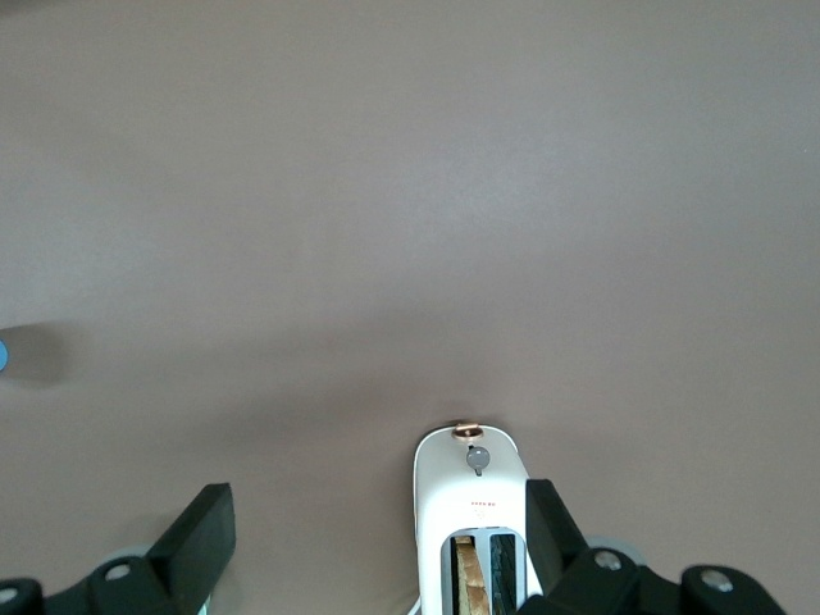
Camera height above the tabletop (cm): 62.6
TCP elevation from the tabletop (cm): 47.2
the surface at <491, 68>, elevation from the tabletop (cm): 0.0
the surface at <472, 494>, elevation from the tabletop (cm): 15.0
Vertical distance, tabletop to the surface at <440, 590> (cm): 16.1
